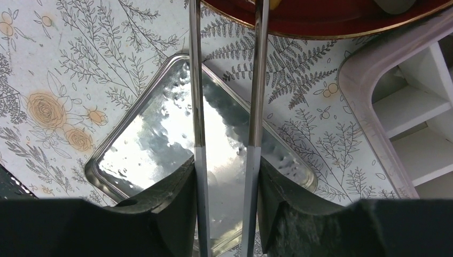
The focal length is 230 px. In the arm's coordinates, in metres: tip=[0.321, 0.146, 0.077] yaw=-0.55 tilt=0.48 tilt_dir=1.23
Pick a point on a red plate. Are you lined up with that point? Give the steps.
Red plate: at (307, 19)
Spot straight below the gripper: (236, 120)
Gap right in the picture ≈ 0.053 m
Gap up in the picture ≈ 0.084 m
Picture right, in the arm's axes = (cos(yaw), sin(yaw)) = (cos(-0.55), sin(-0.55)) = (0.853, -0.523)
Picture up, in the arm's axes = (-sin(yaw), cos(yaw)) = (0.523, 0.853)
Move = gap right × picture right + gap up × picture up = 0.053 × (0.853, -0.523) + 0.084 × (0.523, 0.853) = (0.089, 0.044) m
New position = tip + move = (0.321, 0.146) + (0.089, 0.044) = (0.410, 0.190) m
Length of the move = √(0.089² + 0.044²) = 0.099 m
Lined up (within 0.02 m)? 0.099 ≥ 0.02, so no
